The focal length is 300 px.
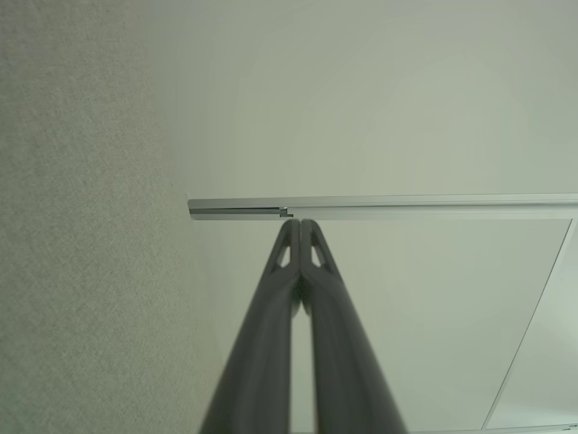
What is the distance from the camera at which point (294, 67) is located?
482mm

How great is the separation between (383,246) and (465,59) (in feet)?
1.28

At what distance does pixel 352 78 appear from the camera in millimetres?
474

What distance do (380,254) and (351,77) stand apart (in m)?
0.38

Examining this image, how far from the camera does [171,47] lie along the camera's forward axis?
1.166 feet

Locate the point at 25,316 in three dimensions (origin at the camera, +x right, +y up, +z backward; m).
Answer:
(-0.127, -0.048, -0.146)

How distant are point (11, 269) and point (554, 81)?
697 mm

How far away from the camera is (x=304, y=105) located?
501 mm

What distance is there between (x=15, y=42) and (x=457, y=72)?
0.53m

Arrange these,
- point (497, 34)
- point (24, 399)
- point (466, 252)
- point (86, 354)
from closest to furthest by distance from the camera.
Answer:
point (24, 399) < point (86, 354) < point (497, 34) < point (466, 252)

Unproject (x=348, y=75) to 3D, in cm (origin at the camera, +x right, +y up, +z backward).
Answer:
(9.9, 23.5, -47.4)

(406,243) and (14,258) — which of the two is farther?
(406,243)

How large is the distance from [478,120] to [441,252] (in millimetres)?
286

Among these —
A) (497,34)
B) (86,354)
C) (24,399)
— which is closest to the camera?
(24,399)

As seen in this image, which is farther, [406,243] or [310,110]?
[406,243]

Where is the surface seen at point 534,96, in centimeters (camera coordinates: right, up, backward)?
(41.4, 20.4, -45.4)

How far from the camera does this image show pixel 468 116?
470 mm

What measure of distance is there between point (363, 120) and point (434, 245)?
0.32 m

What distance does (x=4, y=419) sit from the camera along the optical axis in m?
0.13

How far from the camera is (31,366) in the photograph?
0.15m

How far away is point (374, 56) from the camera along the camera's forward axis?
458 millimetres

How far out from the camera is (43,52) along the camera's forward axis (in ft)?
0.53

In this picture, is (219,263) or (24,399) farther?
(219,263)
